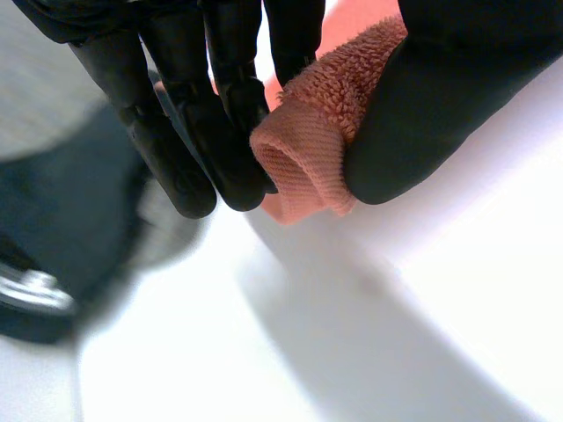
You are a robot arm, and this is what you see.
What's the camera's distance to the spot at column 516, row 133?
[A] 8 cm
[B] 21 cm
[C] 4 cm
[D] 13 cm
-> B
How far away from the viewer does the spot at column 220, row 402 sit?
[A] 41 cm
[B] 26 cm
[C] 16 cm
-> B
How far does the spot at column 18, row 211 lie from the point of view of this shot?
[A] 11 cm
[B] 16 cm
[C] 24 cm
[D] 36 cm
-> D
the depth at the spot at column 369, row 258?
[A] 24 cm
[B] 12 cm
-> A
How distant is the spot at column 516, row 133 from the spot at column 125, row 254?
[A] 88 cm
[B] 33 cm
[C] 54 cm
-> B
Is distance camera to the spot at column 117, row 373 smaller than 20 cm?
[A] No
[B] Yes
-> A
